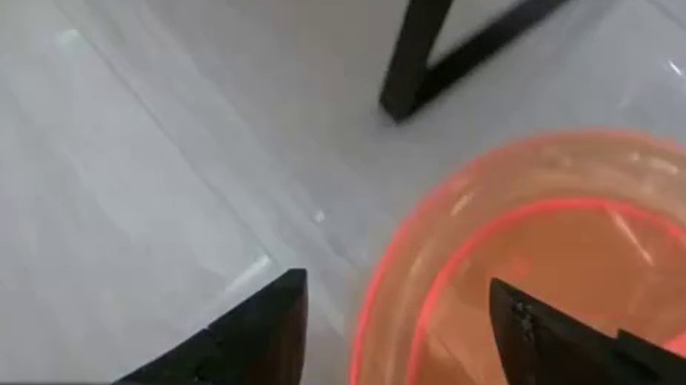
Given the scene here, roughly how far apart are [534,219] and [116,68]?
0.477 ft

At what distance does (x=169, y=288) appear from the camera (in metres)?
0.136

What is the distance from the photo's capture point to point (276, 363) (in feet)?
0.256

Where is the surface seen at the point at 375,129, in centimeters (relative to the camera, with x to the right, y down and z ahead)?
(1.1, -2.1, 16.1)

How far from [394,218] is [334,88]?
0.164ft

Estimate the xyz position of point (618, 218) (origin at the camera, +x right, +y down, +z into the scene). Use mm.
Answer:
(92, 9, 158)

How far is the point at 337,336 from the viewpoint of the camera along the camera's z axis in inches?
5.37

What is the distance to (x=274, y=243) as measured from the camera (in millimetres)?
144

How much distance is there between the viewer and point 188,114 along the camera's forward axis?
156 millimetres

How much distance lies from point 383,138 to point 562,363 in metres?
0.099

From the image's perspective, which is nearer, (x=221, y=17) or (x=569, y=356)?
(x=569, y=356)

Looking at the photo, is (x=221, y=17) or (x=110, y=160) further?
(x=221, y=17)

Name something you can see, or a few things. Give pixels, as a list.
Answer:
- orange plate [566, 304]
- black leg [425, 25]

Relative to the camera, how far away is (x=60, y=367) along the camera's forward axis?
0.125 m

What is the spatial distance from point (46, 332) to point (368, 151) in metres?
0.106

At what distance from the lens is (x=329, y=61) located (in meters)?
0.169

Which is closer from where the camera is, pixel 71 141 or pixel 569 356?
pixel 569 356

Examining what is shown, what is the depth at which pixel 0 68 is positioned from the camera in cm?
15.4
